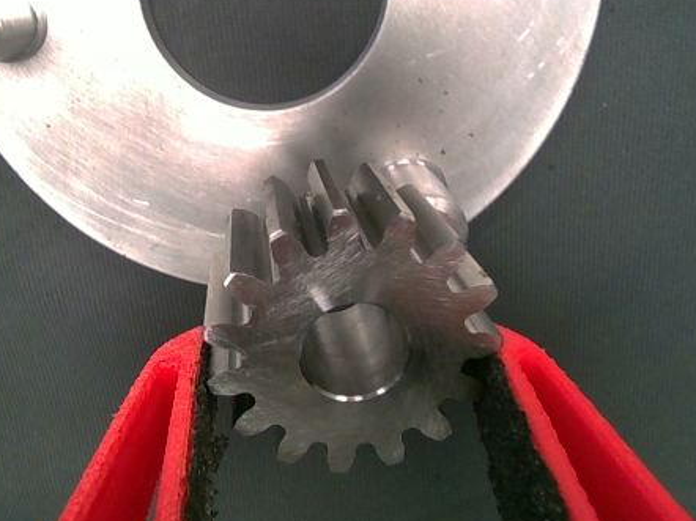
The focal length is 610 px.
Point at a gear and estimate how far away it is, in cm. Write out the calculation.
Location: (322, 370)
Opposite edges: (352, 178), (352, 463)
Apparent size = 463 - 178 = 285 px
Actual size ≈ 4.2 cm
Depth = focal length * actual size / apparent size = 610 * 4.2 / 285 = 9.0 cm
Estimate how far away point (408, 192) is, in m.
0.090
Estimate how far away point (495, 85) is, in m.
0.128
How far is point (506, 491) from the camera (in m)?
0.078
